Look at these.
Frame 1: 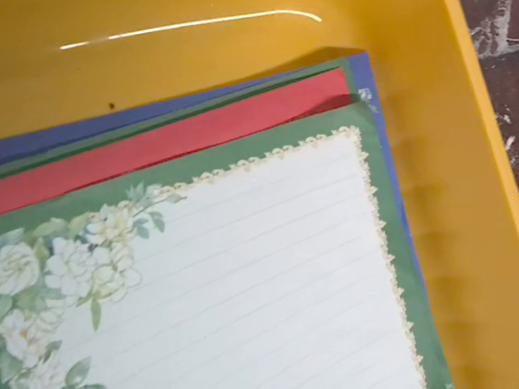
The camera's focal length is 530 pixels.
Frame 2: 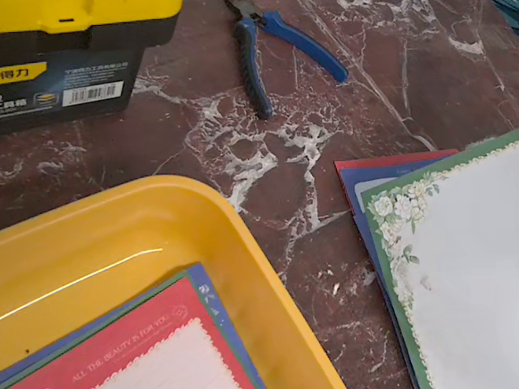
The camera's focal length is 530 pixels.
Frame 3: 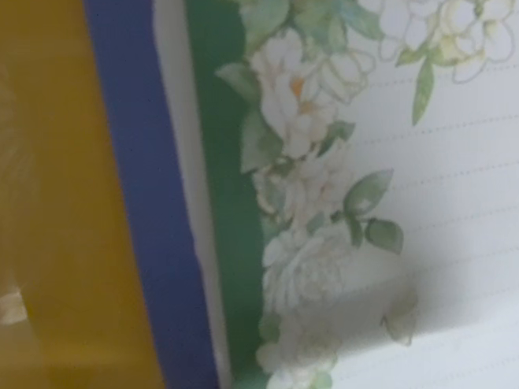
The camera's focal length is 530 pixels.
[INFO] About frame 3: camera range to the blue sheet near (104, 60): 7.6 cm
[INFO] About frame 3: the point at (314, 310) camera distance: 9.7 cm
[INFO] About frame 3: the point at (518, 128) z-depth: 8.6 cm
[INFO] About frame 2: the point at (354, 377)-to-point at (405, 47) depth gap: 20.7 cm
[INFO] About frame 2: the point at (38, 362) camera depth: 37.4 cm
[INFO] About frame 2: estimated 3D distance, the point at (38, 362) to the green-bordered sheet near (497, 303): 31.4 cm
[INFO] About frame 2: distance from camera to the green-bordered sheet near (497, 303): 39.5 cm
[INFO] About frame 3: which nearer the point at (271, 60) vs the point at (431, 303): The point at (271, 60)
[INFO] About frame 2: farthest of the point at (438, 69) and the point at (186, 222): The point at (438, 69)
